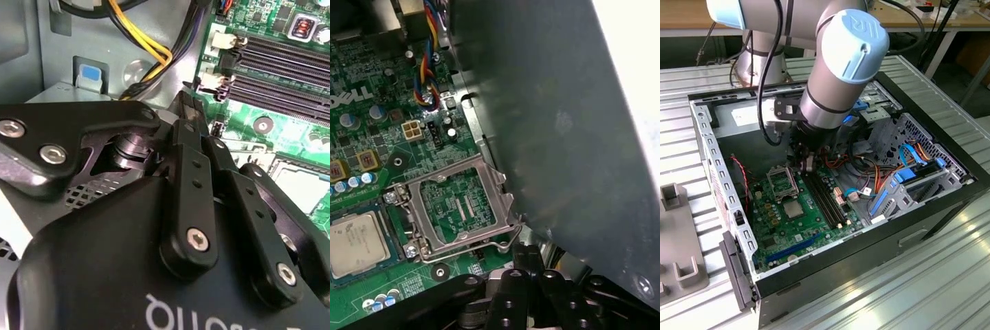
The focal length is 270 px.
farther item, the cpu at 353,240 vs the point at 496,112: the cpu at 353,240
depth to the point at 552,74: 2.6 inches
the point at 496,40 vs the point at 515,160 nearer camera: the point at 496,40
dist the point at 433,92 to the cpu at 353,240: 3.8 inches
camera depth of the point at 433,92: 5.8 inches
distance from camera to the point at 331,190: 6.3 inches
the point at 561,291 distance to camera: 3.8 inches
